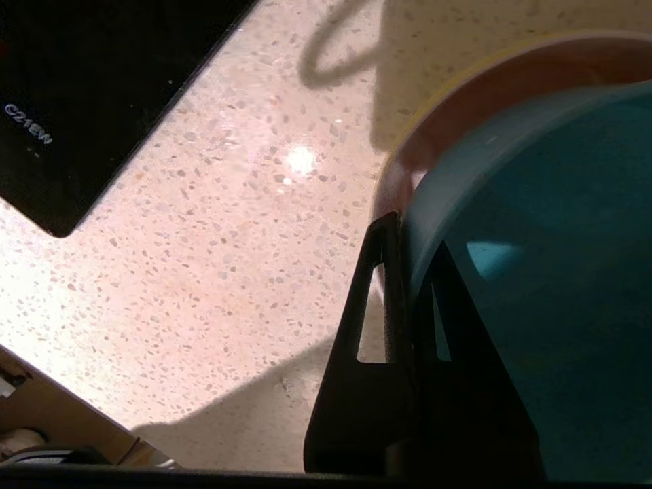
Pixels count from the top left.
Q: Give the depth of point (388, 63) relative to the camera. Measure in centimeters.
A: 17.0 cm
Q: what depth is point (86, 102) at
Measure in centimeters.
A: 19.1 cm
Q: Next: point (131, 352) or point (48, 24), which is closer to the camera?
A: Point (48, 24)
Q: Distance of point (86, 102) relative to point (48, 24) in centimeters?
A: 3.0 cm
